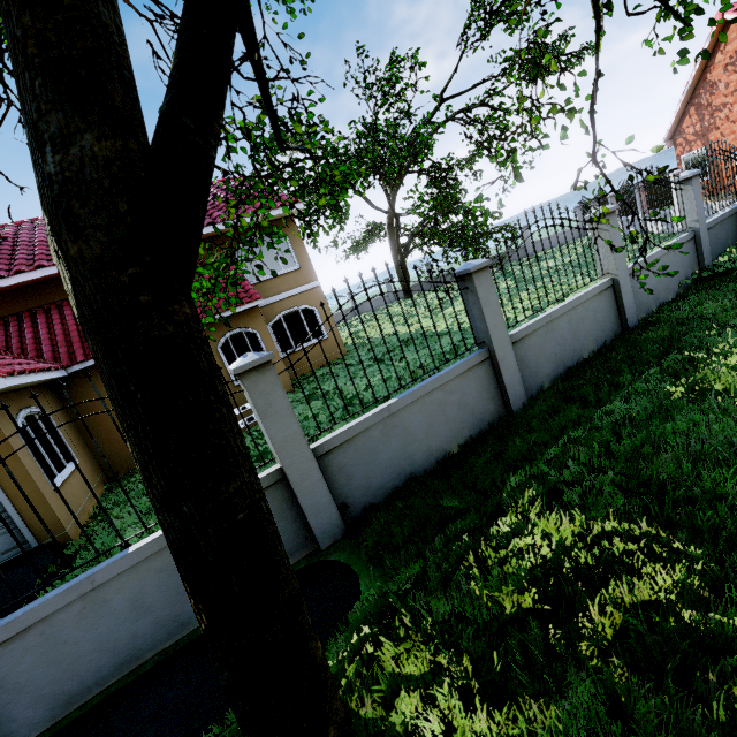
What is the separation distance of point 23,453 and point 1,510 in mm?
1009

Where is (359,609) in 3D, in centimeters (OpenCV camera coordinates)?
(-8, 223, 341)

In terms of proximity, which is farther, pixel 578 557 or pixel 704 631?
pixel 578 557

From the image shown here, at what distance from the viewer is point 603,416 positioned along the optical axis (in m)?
4.86

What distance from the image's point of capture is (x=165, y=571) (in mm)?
3926

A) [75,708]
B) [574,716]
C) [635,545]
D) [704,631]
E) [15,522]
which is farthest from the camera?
[15,522]

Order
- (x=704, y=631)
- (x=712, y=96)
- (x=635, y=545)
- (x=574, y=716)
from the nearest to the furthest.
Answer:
(x=574, y=716) → (x=704, y=631) → (x=635, y=545) → (x=712, y=96)

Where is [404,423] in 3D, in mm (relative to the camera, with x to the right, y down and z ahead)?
(519, 783, 5277)

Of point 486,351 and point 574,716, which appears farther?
point 486,351

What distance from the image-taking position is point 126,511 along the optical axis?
25.8 ft

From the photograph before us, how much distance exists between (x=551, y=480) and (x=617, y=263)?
5532 mm

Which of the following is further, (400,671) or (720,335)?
(720,335)

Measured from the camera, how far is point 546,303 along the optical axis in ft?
39.1

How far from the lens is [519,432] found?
5316 mm

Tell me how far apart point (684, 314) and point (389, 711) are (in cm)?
832

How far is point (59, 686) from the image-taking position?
3537mm

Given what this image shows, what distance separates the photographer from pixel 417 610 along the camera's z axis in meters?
3.25

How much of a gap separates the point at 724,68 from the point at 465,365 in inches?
720

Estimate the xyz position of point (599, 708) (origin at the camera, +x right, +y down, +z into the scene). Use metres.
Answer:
(1.38, 2.03, 2.20)

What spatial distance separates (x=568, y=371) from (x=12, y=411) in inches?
419

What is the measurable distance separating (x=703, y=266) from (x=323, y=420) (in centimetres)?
1008

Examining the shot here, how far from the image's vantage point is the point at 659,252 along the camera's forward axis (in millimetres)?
8273

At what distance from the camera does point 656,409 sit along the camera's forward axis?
176 inches
